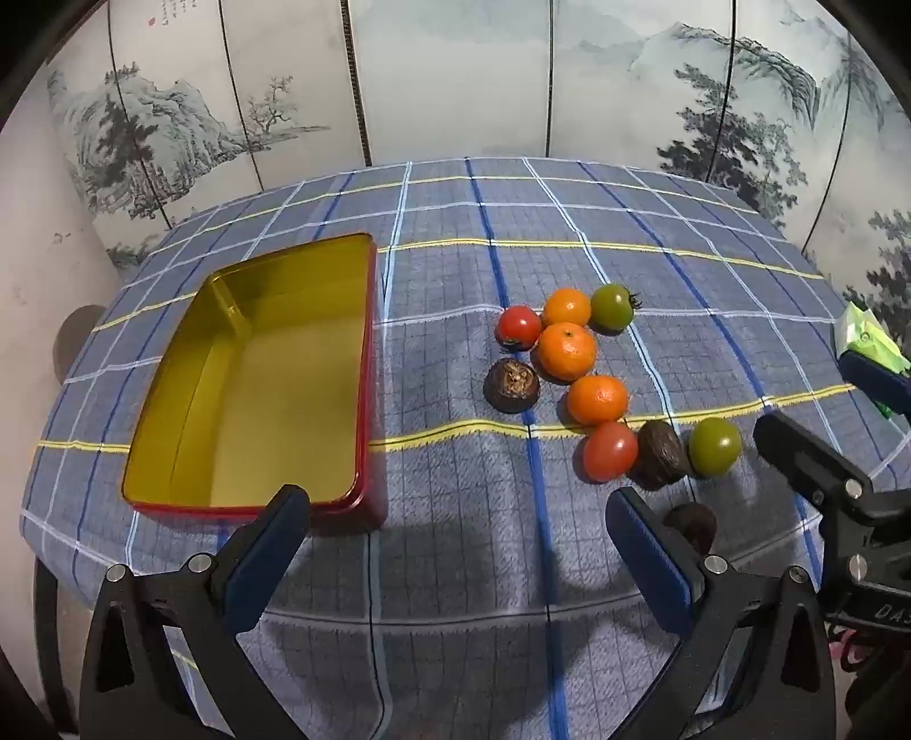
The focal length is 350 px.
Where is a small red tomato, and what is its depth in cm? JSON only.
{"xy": [520, 325], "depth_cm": 23.3}
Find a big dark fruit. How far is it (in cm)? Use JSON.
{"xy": [511, 383], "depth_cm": 20.9}
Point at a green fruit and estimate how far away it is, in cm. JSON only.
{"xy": [716, 445], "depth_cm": 16.2}
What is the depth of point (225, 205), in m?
0.54
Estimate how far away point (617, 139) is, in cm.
69.8
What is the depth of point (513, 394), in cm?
20.7
